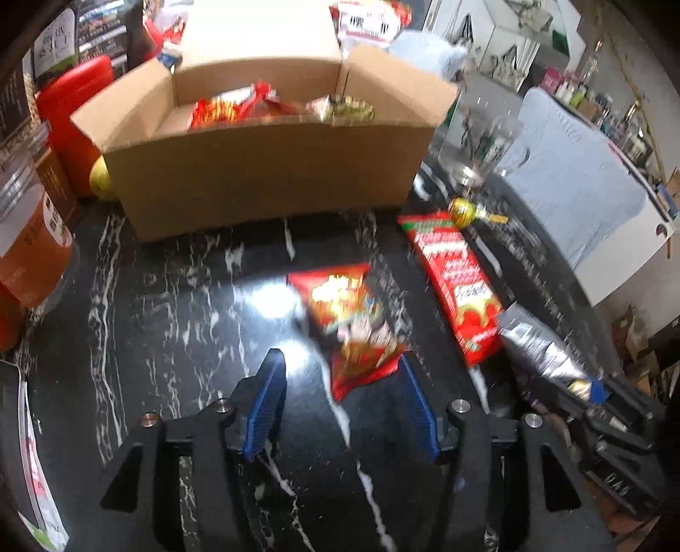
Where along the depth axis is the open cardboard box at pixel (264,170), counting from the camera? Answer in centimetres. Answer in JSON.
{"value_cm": 14.8}

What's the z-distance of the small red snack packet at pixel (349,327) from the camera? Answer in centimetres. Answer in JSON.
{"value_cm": 12.6}

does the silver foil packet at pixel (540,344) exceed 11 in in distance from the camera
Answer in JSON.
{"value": false}

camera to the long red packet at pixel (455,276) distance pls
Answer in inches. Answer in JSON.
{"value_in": 7.2}

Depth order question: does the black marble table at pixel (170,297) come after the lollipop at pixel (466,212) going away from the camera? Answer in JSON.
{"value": false}

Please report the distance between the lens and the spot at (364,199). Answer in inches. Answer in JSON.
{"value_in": 8.1}

